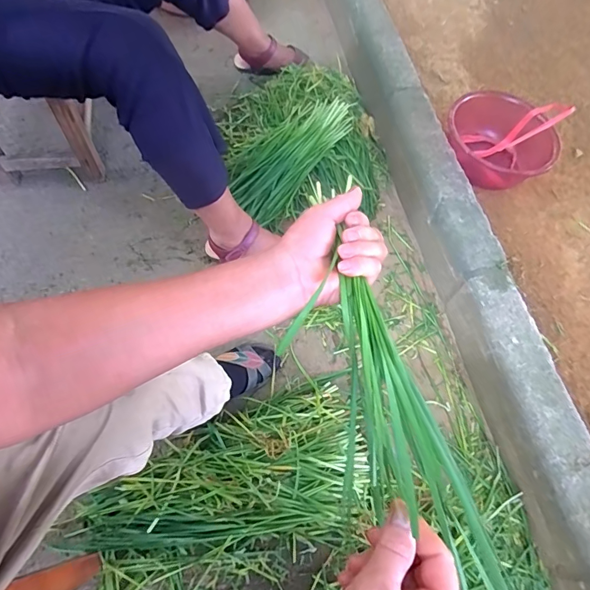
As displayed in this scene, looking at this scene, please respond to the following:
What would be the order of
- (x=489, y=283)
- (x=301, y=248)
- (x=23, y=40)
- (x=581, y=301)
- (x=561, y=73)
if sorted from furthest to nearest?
(x=561, y=73) → (x=581, y=301) → (x=489, y=283) → (x=23, y=40) → (x=301, y=248)

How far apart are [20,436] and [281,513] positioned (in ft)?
1.59

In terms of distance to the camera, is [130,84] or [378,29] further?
[378,29]

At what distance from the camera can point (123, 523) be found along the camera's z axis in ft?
2.16

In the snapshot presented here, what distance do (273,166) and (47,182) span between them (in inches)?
20.31

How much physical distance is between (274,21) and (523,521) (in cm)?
149.0

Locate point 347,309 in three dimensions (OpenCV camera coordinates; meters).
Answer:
(0.042, 0.012, 0.336)

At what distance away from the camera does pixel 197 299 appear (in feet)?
1.02

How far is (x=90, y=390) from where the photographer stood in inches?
11.73

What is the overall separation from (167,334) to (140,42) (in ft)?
1.54

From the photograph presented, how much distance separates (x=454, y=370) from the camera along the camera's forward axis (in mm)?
848

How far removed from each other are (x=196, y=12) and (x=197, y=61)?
22.6 cm

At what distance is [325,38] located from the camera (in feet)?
4.32

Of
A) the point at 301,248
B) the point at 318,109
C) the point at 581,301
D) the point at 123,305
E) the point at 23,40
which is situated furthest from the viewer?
the point at 318,109

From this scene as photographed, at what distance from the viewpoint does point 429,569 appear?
9.89 inches

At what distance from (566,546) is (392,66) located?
1.06 metres

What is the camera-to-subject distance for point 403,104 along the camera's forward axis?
1.00 meters

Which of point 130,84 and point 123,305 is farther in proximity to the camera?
point 130,84

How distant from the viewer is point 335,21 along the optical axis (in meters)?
1.27

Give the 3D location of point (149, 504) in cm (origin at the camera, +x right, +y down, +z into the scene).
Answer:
(-23.0, 33.2, 65.6)

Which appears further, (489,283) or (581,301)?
(581,301)

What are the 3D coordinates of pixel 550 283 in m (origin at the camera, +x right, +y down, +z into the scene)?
(0.538, -0.024, 0.884)

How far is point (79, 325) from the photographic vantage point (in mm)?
293
